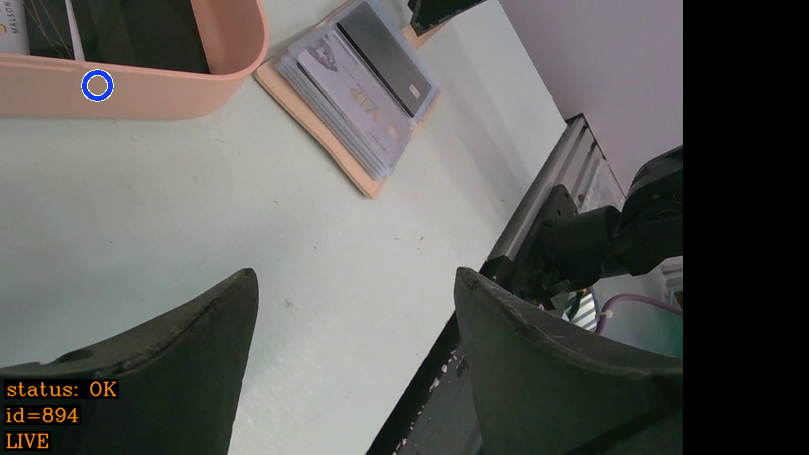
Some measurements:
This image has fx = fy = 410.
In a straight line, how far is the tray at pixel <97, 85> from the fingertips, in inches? about 4.6 in
